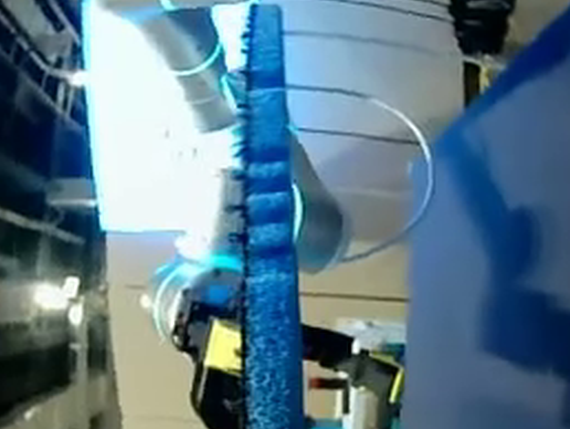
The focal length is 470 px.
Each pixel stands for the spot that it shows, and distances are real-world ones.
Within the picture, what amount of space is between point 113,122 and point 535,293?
64.54 inches

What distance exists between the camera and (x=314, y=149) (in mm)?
2325

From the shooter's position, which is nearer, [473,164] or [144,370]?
[473,164]

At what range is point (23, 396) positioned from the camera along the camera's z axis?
4.403 meters

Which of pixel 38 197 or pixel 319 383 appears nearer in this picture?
pixel 319 383

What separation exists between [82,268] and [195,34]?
18.617 feet

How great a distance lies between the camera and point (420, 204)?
3.379ft

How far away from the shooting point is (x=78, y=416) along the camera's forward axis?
5.303 meters

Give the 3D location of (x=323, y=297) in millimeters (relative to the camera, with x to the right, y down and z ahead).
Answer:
(196, 419, 2341)

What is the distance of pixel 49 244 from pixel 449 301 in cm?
540.1

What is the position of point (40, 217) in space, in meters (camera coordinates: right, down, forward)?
(-2.892, -0.099, 5.071)

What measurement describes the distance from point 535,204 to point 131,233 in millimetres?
2044

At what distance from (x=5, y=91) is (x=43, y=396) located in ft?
11.717

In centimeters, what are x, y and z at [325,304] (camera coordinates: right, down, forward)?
(20.8, 45.2, 233.6)

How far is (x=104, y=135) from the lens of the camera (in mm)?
1772

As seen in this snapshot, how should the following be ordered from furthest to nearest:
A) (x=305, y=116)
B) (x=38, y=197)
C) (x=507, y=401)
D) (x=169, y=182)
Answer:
(x=38, y=197), (x=305, y=116), (x=169, y=182), (x=507, y=401)

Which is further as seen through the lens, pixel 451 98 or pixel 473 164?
pixel 451 98

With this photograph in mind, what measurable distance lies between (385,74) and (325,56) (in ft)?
1.036

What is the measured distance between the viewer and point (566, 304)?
45.6 cm

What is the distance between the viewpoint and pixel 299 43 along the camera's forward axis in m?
2.338

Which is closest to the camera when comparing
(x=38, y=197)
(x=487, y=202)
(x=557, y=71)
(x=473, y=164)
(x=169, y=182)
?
(x=557, y=71)

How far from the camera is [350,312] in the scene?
7.666 ft

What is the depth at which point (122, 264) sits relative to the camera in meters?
2.290
